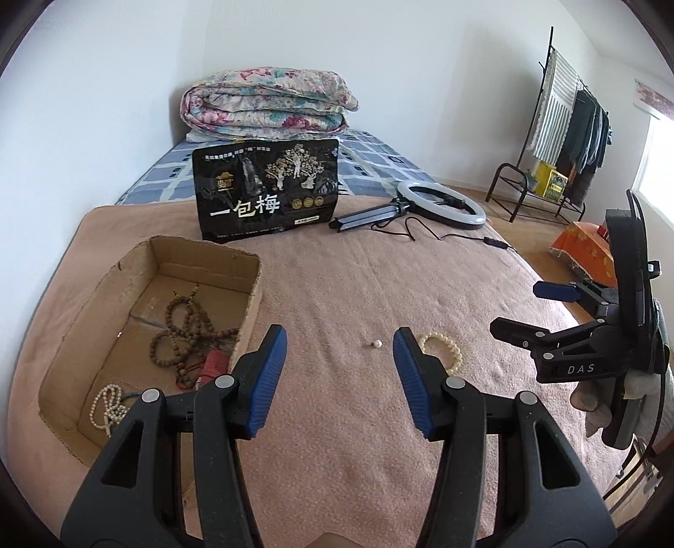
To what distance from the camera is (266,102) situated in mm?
863

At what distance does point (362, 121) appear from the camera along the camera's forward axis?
1446mm

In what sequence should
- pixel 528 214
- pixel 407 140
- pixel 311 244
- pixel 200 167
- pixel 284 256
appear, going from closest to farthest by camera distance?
pixel 200 167 → pixel 284 256 → pixel 311 244 → pixel 407 140 → pixel 528 214

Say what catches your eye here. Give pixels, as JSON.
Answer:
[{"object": "cardboard box", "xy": [89, 333]}, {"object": "clothes rack", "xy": [565, 139]}, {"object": "white pearl string", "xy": [108, 407]}]

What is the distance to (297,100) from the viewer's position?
88.9 centimetres

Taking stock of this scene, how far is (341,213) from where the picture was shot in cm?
49.6

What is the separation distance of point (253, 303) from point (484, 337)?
29.5 centimetres

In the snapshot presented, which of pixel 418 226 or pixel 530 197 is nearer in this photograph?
pixel 418 226

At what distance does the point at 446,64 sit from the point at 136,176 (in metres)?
1.854

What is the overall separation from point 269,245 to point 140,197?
40.3cm

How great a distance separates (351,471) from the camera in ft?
0.550

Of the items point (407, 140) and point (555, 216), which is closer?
point (407, 140)

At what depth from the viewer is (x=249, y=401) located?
2.70 inches

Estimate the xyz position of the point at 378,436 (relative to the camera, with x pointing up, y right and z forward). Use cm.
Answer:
(-15.5, 3.7, 19.6)

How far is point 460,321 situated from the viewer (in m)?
0.324

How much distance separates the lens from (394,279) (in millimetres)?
375

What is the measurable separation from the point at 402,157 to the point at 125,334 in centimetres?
115.3

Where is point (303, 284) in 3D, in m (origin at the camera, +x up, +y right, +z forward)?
(-0.024, -0.046, 0.338)
